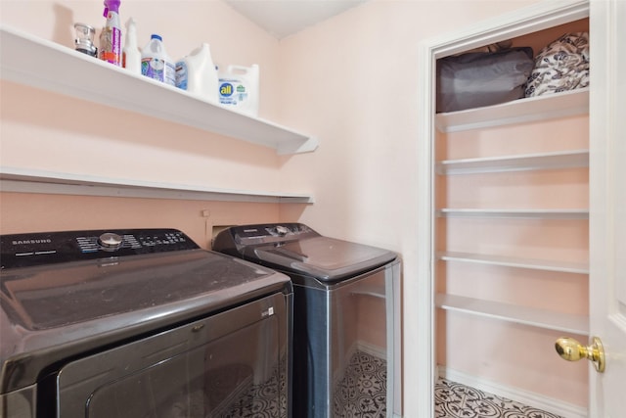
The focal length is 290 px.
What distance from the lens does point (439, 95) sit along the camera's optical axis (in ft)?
6.33

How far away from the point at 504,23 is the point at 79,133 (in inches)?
79.8

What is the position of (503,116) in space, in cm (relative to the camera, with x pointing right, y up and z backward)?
(125, 60, -189)

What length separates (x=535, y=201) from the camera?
72.1 inches

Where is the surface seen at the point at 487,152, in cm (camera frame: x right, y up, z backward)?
(121, 39, -199)

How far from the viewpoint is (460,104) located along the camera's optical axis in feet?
6.16

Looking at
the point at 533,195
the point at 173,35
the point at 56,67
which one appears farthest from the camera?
the point at 533,195

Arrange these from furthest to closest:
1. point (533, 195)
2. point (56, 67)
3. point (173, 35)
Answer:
point (533, 195), point (173, 35), point (56, 67)

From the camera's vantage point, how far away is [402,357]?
166 centimetres

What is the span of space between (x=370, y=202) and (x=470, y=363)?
1.39m

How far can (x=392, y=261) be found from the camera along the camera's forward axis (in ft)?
5.09

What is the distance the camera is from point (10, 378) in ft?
1.57

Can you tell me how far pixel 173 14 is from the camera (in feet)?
5.07

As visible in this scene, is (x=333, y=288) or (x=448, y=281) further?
(x=448, y=281)

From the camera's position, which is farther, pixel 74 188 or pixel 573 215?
pixel 573 215

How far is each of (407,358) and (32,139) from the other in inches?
81.1

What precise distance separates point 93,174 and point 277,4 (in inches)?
59.0

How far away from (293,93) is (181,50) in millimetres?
831

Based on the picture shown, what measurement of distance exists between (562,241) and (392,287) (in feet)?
3.73

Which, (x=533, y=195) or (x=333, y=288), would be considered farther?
(x=533, y=195)

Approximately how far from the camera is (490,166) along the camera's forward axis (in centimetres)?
193

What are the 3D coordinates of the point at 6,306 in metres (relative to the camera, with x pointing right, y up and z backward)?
(-0.67, -0.21, -0.62)

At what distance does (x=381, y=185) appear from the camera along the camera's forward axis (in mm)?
1765
